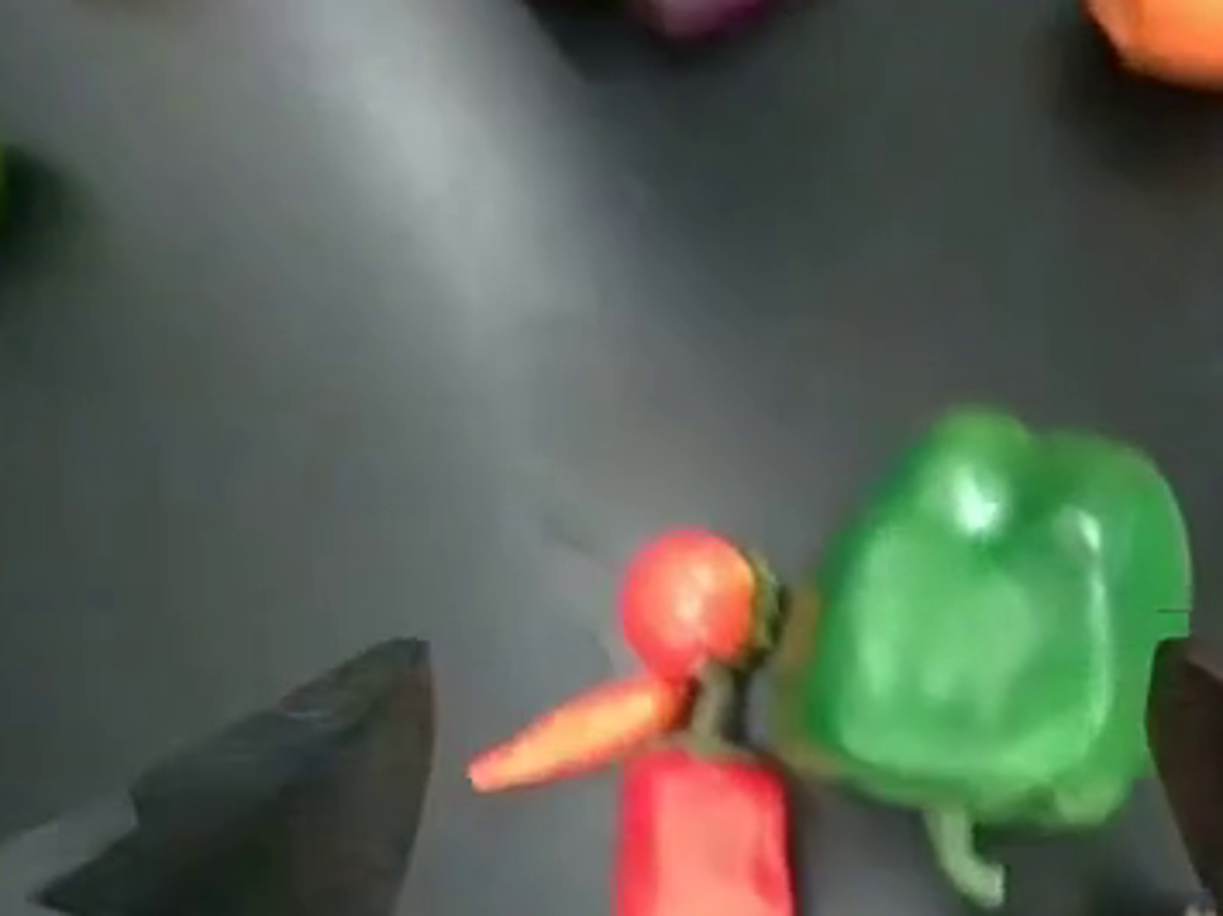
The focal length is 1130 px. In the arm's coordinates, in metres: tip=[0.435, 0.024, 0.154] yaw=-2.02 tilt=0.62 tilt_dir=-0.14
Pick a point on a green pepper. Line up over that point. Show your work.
Green pepper: at (990, 614)
Where the gripper would land: (885, 732)
Error right in the picture ~ 0.019 m
Error up in the picture ~ 0.019 m
Picture right, in the arm's axes = (cos(yaw), sin(yaw)) = (cos(-2.02), sin(-2.02)) = (-0.434, -0.901)
Picture up, in the arm's axes = (-sin(yaw), cos(yaw)) = (0.901, -0.434)
Move = error right * picture right + error up * picture up = 0.019 * (-0.434, -0.901) + 0.019 * (0.901, -0.434) = (0.009, -0.025) m
Goal = tip + move = (0.435, 0.024) + (0.009, -0.025) = (0.444, -0.001) m
Length of the move = sqrt(0.009**2 + (-0.025)**2) = 0.027 m
Lined up to begin with (within 0.02 m)? 0.027 >= 0.02, so no
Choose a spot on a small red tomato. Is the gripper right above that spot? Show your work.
Small red tomato: at (694, 580)
Where the gripper would land: (885, 732)
Error right in the picture ~ -0.043 m
Error up in the picture ~ 0.034 m
Picture right, in the arm's axes = (cos(yaw), sin(yaw)) = (cos(-2.02), sin(-2.02)) = (-0.434, -0.901)
Picture up, in the arm's axes = (-sin(yaw), cos(yaw)) = (0.901, -0.434)
Move = error right * picture right + error up * picture up = -0.043 * (-0.434, -0.901) + 0.034 * (0.901, -0.434) = (0.049, 0.024) m
Goal = tip + move = (0.435, 0.024) + (0.049, 0.024) = (0.484, 0.048) m
Length of the move = sqrt(0.049**2 + 0.024**2) = 0.055 m
Lined up (within 0.02 m)? 0.055 >= 0.02, so no
